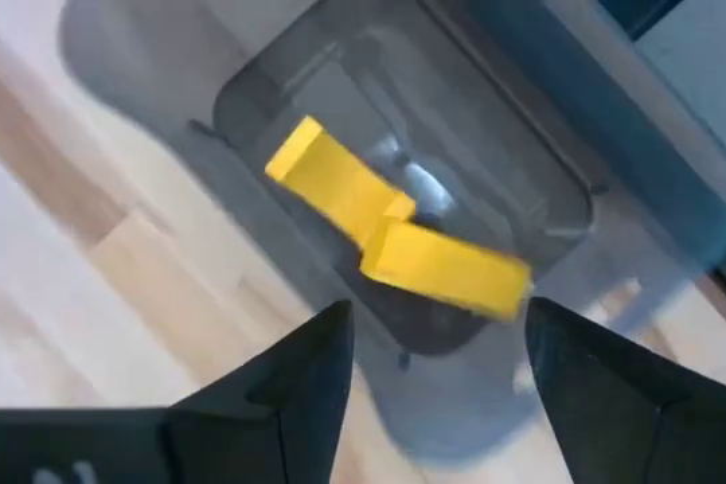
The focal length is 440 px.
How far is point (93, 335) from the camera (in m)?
0.218
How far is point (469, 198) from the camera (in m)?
0.209
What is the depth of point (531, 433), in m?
0.212
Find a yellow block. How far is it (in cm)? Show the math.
Pixel: (315, 167)
Edge pixels: (285, 142), (379, 219)
Apparent span = sqrt((379 - 285)^2 + (219 - 142)^2) = 122 px
Actual span: about 4.9 cm
Distance from the camera = focal length * actual span / apparent span = 440 * 4.9 / 122 = 17.7 cm
